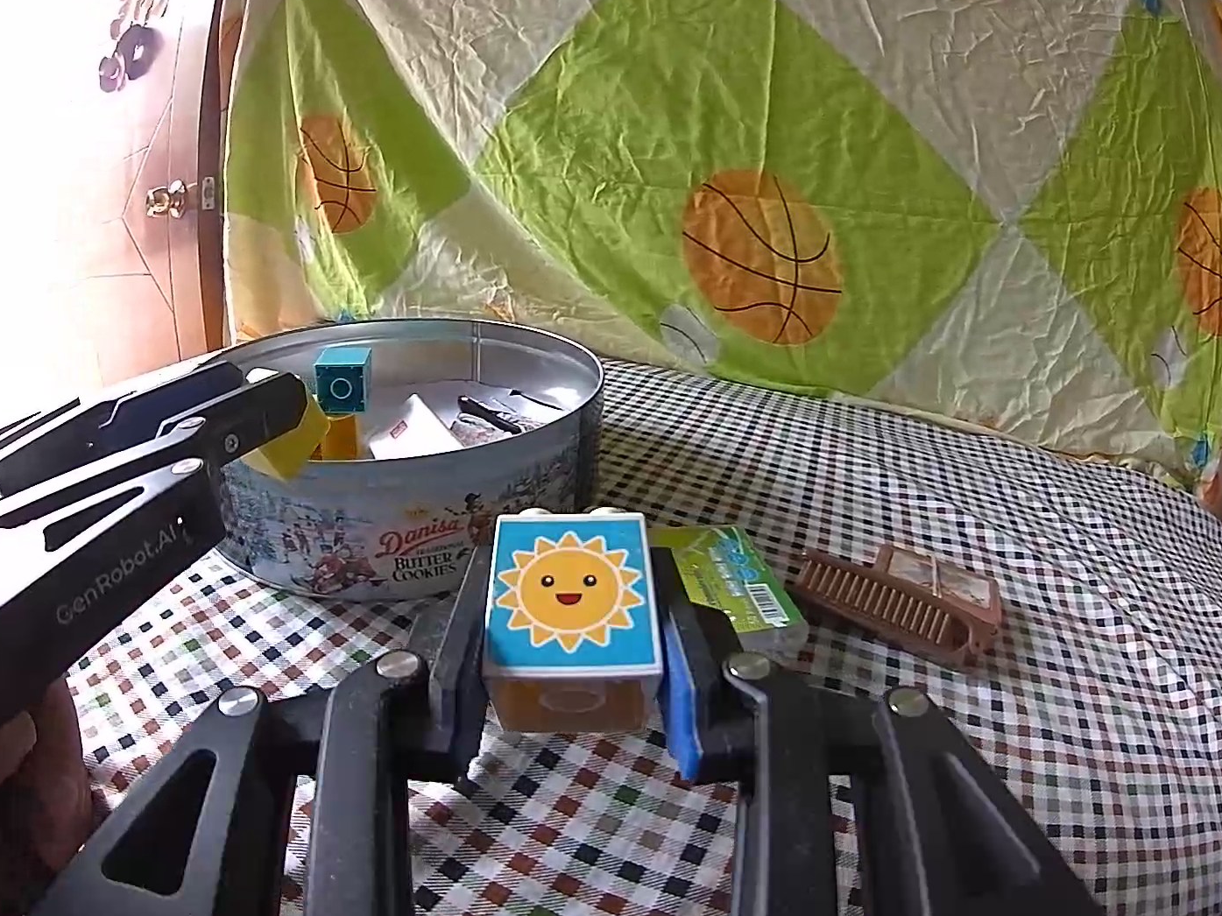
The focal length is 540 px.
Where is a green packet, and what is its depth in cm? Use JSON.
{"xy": [720, 565], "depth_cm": 20.9}
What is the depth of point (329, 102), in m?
0.546
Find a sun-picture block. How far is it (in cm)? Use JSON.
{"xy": [574, 660], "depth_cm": 8.4}
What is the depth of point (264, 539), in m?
0.198
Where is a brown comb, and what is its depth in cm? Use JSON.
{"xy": [924, 621], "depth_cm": 18.1}
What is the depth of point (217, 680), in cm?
15.3
